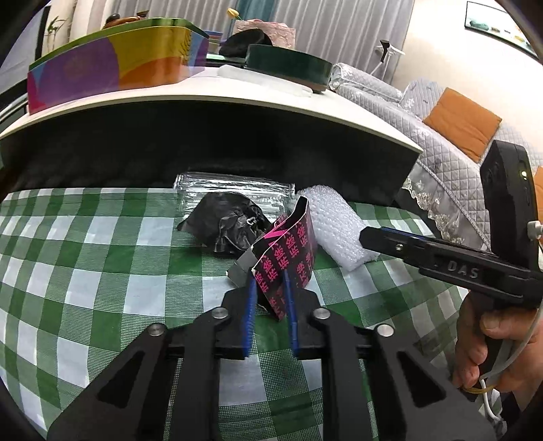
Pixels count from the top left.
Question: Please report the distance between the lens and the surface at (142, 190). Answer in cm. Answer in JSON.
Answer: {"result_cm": 18.1}

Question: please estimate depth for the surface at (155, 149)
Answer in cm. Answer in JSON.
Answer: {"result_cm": 15.8}

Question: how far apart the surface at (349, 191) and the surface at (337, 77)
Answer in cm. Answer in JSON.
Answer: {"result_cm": 151.4}

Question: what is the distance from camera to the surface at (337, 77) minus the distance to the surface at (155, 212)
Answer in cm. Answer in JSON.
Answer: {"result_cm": 107.4}

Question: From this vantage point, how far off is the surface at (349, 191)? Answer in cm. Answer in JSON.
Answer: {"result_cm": 23.2}

